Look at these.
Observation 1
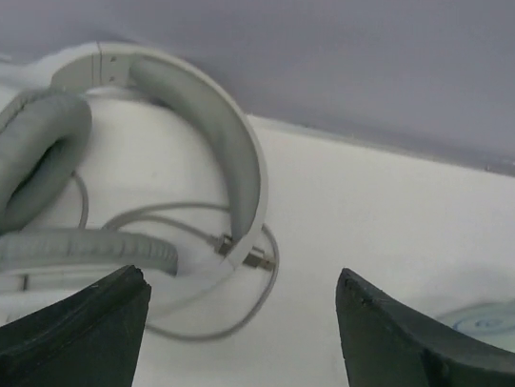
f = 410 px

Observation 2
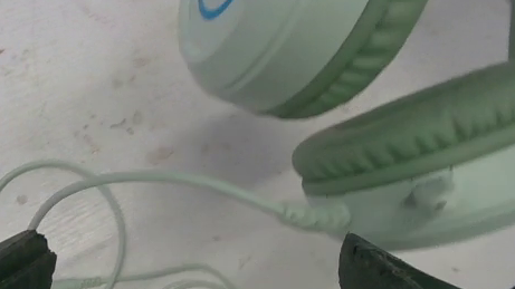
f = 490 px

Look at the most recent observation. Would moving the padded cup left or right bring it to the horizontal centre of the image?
Left
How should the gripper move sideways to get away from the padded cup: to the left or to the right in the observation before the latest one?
Right
